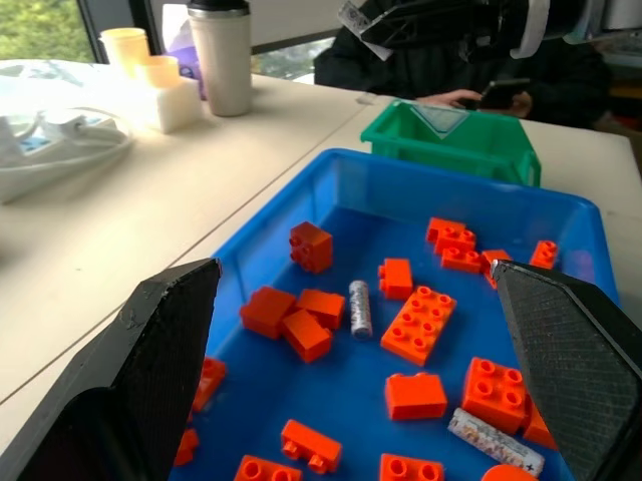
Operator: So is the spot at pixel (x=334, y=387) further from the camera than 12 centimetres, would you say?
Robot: yes
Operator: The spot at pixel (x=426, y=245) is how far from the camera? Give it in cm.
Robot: approx. 34.3 centimetres
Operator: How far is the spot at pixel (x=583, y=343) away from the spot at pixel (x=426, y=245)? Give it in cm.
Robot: approx. 28.1 centimetres
